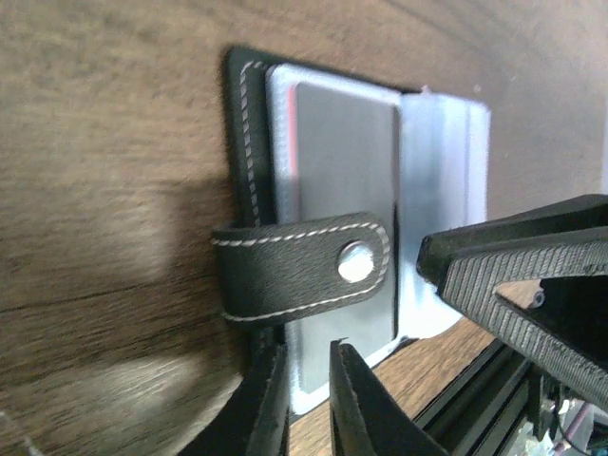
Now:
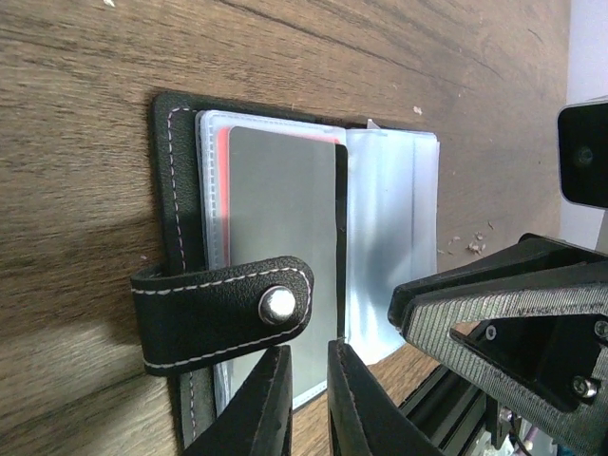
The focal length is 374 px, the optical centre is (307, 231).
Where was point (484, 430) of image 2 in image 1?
[525, 422]
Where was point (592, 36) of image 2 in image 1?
out of view
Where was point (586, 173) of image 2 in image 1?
out of view
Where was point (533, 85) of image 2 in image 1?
[578, 77]
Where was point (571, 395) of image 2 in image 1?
out of view
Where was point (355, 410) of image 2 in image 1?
on the gripper
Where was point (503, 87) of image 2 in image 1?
[551, 76]
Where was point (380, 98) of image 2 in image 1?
[447, 73]
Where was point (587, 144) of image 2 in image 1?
out of view
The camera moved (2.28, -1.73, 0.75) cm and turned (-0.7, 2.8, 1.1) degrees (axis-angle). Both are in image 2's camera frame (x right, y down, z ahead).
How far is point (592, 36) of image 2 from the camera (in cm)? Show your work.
In image 1: out of view, so can't triangulate
Depth by eye ≈ 53.5 cm
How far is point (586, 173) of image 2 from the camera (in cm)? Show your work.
In image 1: out of view, so can't triangulate
Depth by eye ≈ 15.3 cm
